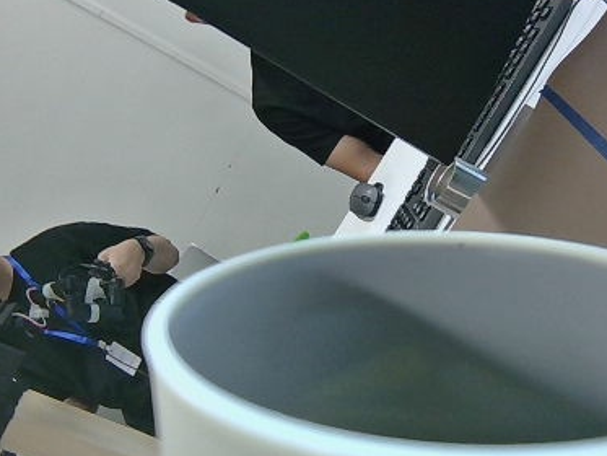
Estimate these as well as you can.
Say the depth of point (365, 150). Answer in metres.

1.657 m

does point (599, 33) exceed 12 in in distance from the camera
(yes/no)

Yes

